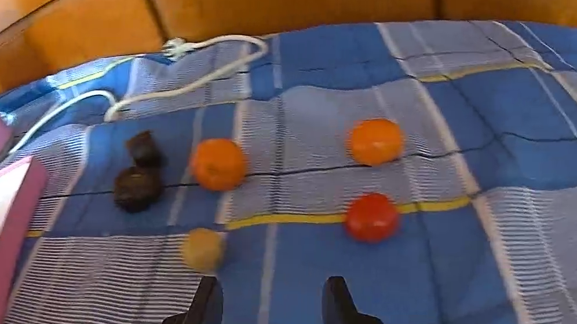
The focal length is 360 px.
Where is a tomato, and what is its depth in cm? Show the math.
Position in the image: (371, 219)
Edge pixels: (345, 217), (398, 217)
Apparent span = 398 - 345 = 53 px
Actual span ≈ 3.1 cm
Distance = focal length · actual span / apparent span = 360 · 3.1 / 53 = 21.1 cm
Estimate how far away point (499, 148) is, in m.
0.22
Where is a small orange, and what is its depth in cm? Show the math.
Position in the image: (219, 164)
Edge pixels: (190, 164), (246, 164)
Apparent span = 246 - 190 = 56 px
Actual span ≈ 4.0 cm
Distance = focal length · actual span / apparent span = 360 · 4.0 / 56 = 25.7 cm
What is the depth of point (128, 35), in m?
0.46
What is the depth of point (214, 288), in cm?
10.9
